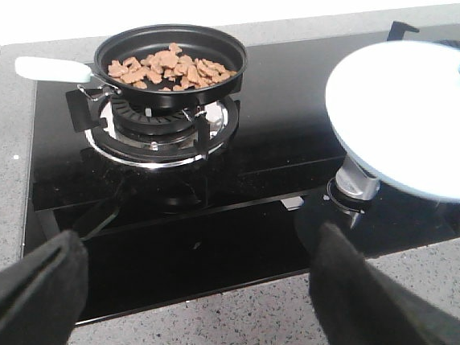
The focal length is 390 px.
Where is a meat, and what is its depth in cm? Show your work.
Pixel: (196, 72)
Opposite edges: (108, 66), (223, 66)
Size in pixels = 223 - 108 = 115 px
Actual size ≈ 12.9 cm
Distance = focal length × actual size / size in pixels = 390 × 12.9 / 115 = 43.7 cm
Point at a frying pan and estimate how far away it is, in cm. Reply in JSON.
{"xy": [212, 44], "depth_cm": 47.9}
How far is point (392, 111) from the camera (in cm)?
34.3
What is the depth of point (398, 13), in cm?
76.3
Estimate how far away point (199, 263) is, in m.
0.336
